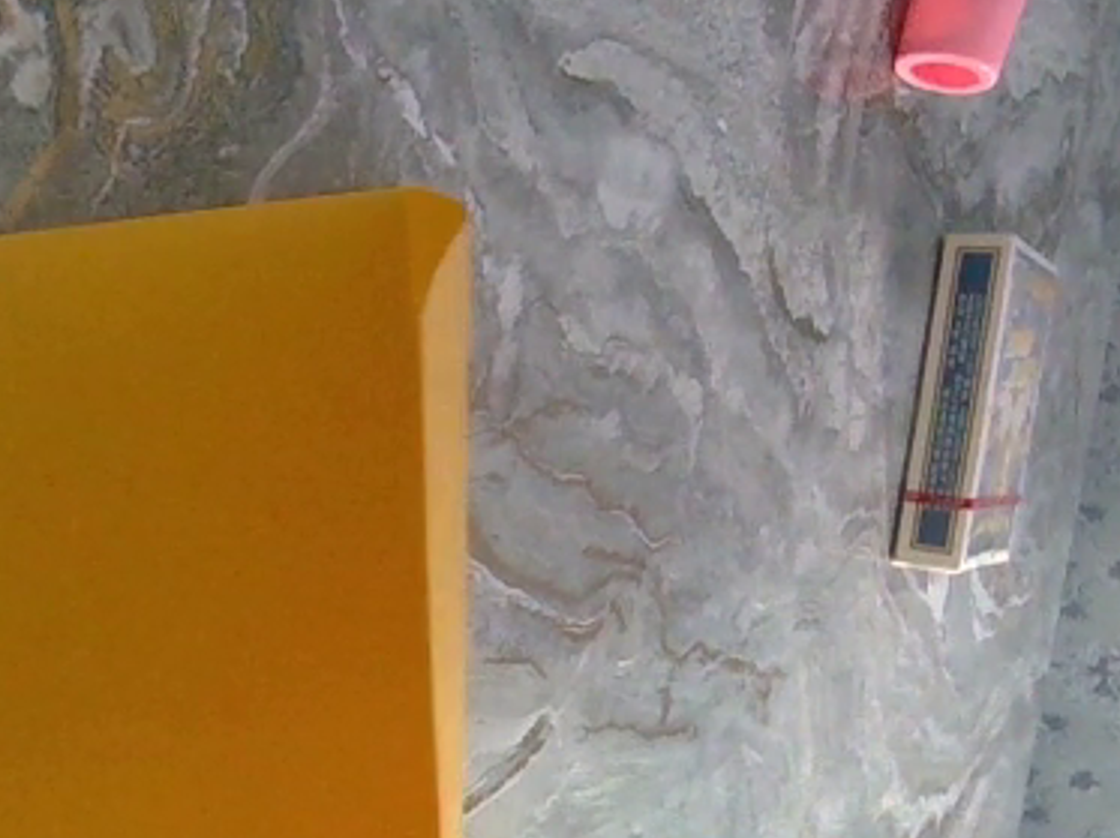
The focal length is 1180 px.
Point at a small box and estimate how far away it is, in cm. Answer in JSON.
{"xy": [998, 292], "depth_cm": 30.4}
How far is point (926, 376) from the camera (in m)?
0.32
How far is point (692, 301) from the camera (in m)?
0.20
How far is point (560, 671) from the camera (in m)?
0.19
